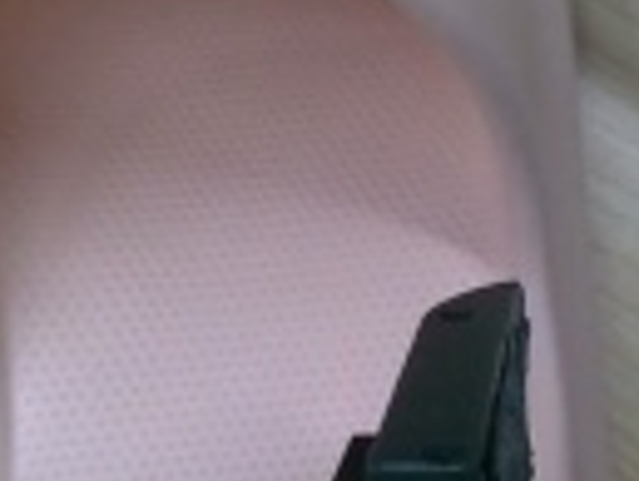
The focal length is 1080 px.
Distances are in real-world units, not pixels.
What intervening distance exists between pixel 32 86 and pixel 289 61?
0.037 meters

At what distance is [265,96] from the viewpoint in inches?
6.74

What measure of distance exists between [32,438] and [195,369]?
0.023 metres

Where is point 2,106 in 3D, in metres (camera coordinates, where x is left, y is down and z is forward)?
(0.044, -0.019, 0.172)

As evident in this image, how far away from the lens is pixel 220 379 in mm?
155

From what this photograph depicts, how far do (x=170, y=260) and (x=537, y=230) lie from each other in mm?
53

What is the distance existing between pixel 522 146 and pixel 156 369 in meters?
0.059

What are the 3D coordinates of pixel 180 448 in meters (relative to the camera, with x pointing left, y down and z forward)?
(0.018, 0.028, 0.152)

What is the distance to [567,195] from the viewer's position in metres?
0.165

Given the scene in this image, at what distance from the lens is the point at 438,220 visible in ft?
0.514

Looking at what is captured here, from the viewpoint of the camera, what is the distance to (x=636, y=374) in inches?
6.72

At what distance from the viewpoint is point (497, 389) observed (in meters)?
0.086

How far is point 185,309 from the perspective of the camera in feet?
0.523

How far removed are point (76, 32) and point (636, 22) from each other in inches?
3.57

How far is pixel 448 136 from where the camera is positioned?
16.2 cm

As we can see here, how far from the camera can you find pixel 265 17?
177 mm

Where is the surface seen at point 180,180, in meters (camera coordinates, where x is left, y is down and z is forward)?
(0.019, -0.009, 0.168)

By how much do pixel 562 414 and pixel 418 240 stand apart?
34 millimetres
